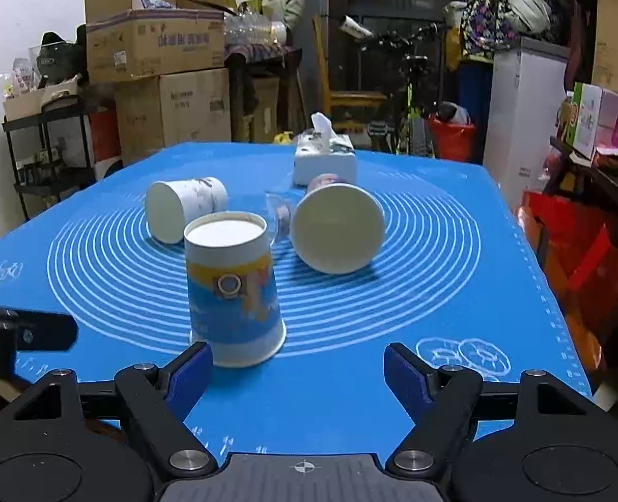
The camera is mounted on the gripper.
depth check: the spot at column 271, row 452 vs the spot at column 233, row 19, which is farther
Answer: spot at column 233, row 19
Estimate, in the real 3D scene, the distance from the spot at column 424, row 22 to the spot at column 233, row 19. (in feet) Round it. Leave out the unit.
Answer: 7
If I'm looking through this camera, how far away is the spot at column 8, row 104? (in feet) Round it. Leave out the unit.
Answer: 3
What's the 3D distance the spot at column 471, row 122 to the spot at column 271, row 452? (in feet) Round it. Leave out the unit.
Answer: 8
What's the range from the camera to the spot at column 512, row 16? (in feet) Round it. Leave out the unit.
Answer: 5
Which has the larger depth value, the spot at column 471, row 122 or the spot at column 83, row 101?
Answer: spot at column 471, row 122
